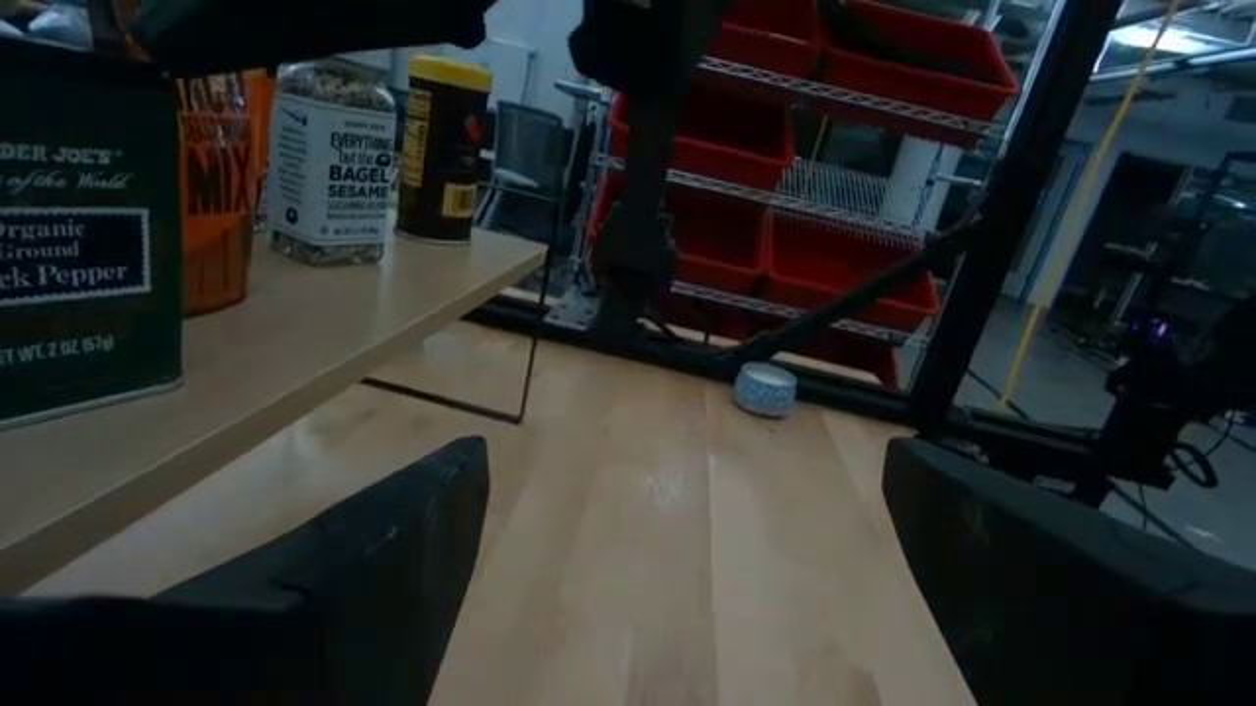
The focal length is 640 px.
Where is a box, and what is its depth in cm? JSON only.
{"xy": [89, 128], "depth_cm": 15.0}
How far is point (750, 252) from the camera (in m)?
2.256
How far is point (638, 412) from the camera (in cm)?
59.5
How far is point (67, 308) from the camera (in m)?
0.151
